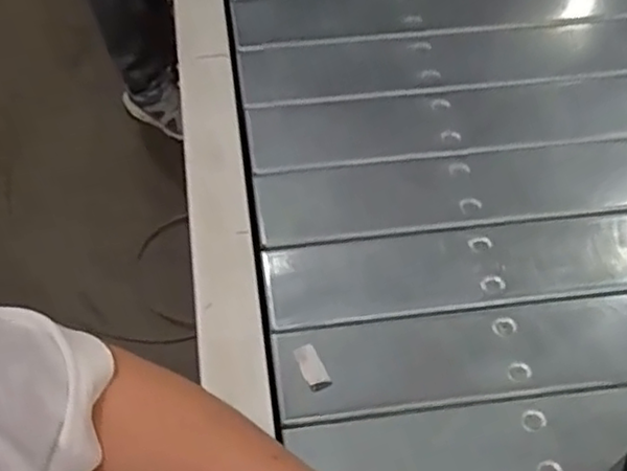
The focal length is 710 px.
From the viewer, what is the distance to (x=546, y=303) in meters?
0.720

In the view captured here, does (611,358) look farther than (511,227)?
No

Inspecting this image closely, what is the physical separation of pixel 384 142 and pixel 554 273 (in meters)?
0.242

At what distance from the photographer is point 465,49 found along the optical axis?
37.40 inches

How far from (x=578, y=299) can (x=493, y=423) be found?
17.4 centimetres

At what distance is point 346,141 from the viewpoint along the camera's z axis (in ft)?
2.765

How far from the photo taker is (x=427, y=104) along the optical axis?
0.885m

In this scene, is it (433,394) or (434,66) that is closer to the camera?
(433,394)

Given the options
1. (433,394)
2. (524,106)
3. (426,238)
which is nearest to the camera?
(433,394)

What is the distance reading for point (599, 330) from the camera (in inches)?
27.53

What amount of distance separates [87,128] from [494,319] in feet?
4.027

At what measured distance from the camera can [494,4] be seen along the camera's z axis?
3.598 feet

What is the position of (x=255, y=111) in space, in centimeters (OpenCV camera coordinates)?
(-6.7, -13.9, 87.2)

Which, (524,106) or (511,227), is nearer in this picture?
(511,227)

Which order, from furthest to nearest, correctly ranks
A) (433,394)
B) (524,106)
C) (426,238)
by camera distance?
(524,106) → (426,238) → (433,394)

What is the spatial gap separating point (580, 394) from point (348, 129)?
39.6 cm

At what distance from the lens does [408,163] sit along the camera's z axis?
32.61 inches

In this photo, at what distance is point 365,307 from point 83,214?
116.6cm

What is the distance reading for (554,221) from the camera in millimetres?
786

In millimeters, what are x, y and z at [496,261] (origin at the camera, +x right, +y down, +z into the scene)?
(192, 29, 748)

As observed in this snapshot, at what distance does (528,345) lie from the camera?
682 mm

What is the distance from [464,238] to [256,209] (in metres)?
0.224

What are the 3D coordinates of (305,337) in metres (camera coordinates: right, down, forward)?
(-0.007, 0.101, 0.688)
